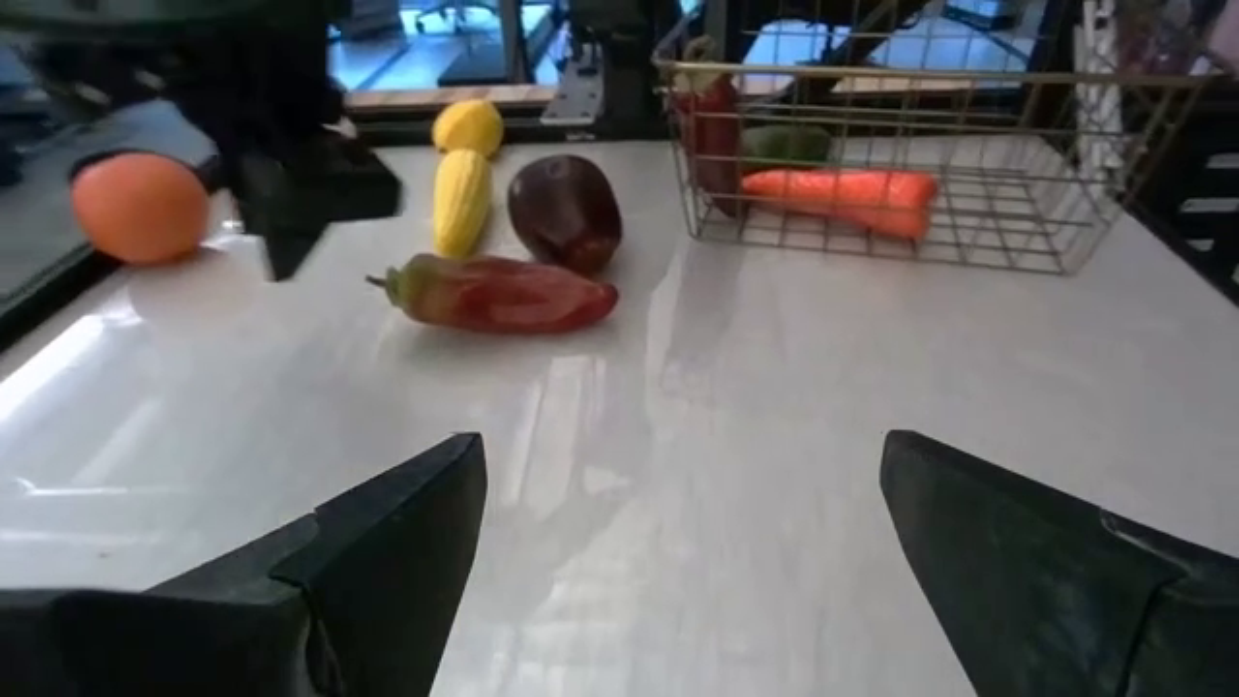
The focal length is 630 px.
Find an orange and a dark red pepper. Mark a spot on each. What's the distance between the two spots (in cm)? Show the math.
Orange: pixel (140, 194), depth ~ 41.1 cm
Dark red pepper: pixel (484, 293), depth ~ 34.8 cm
Offset across the image ~ 25.4 cm
Depth offset = 41.1 - 34.8 = 6.3 cm
Total distance = sqrt(offset across the image**2 + depth offset**2) = sqrt(25.4**2 + 6.3**2) = 26.2 cm
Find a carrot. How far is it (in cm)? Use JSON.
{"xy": [879, 200], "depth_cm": 39.3}
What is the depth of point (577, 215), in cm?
37.6
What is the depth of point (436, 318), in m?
0.35
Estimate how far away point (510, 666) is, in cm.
21.6
